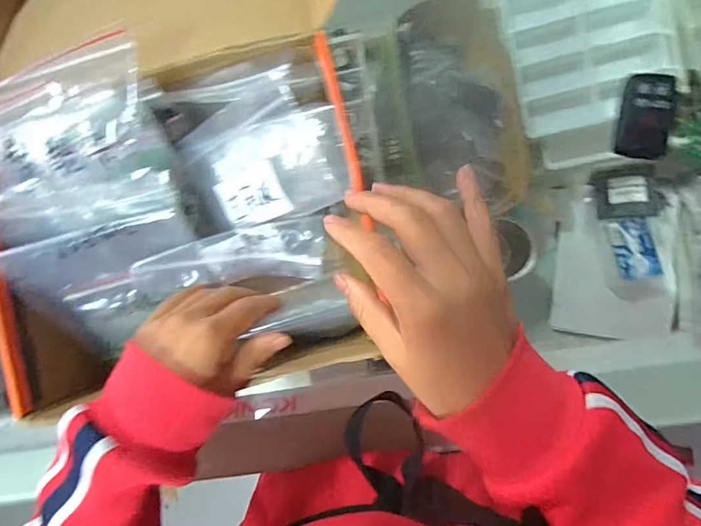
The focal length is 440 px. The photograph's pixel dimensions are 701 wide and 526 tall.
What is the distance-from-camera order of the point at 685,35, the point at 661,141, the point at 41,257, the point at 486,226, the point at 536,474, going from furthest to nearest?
the point at 685,35 > the point at 661,141 > the point at 41,257 > the point at 486,226 > the point at 536,474

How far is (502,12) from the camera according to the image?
58.4 centimetres

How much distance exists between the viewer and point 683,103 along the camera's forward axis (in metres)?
0.370

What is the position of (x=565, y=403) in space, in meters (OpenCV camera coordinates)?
(0.101, 0.067, 0.218)

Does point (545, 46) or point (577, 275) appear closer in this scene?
point (545, 46)

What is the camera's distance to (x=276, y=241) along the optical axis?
0.323 meters

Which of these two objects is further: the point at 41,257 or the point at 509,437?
the point at 41,257

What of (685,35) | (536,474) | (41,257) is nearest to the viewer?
(536,474)

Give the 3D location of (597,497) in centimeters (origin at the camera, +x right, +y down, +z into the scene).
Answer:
(10.9, 10.5, 20.8)

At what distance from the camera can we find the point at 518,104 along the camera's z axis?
0.588m

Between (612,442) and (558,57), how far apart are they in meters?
0.520

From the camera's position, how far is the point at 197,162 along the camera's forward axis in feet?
1.040

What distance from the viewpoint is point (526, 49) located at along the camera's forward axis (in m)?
0.576

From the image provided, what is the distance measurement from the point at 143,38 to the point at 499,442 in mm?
501

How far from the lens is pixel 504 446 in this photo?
0.212m

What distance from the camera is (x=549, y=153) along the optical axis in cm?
60.3

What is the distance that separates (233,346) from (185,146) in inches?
6.12

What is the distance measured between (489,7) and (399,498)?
1.948 ft

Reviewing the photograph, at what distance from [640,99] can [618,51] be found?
26.8 centimetres

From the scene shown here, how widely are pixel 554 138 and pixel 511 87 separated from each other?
0.087m

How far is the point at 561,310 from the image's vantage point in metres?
0.647

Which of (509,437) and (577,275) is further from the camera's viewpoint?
(577,275)

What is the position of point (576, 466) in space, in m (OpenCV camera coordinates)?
(0.100, 0.091, 0.206)
